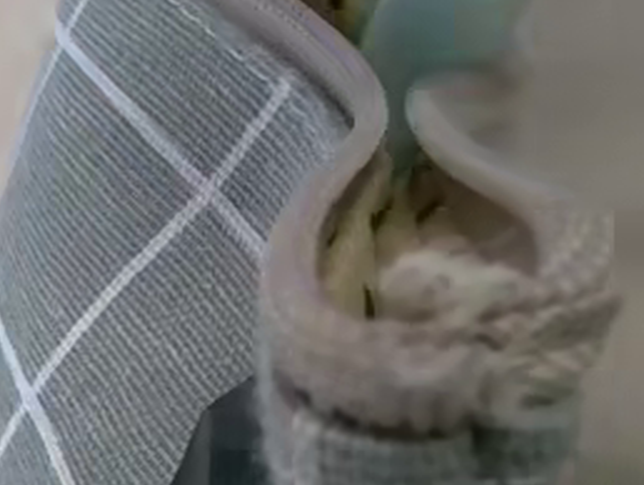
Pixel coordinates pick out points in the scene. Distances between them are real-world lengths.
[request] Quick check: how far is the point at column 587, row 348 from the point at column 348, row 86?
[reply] 1.7 inches
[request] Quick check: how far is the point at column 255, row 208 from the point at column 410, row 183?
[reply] 1.3 inches
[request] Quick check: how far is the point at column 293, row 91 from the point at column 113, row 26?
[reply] 1.5 inches
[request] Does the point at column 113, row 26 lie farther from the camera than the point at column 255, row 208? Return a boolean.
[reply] true
